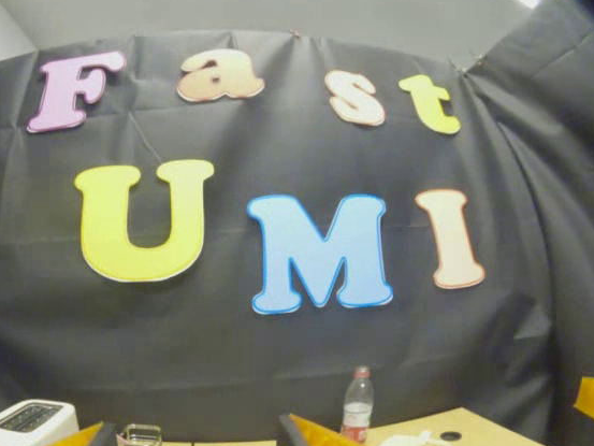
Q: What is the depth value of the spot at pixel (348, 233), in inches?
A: I'd say 35.9 in.
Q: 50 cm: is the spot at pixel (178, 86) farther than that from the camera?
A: Yes
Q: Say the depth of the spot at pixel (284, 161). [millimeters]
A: Close to 934 mm.
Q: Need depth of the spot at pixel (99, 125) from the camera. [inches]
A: Estimated at 33.1 in.
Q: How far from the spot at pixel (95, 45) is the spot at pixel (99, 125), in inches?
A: Best guess: 17.6 in.
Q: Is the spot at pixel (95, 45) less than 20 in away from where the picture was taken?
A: No
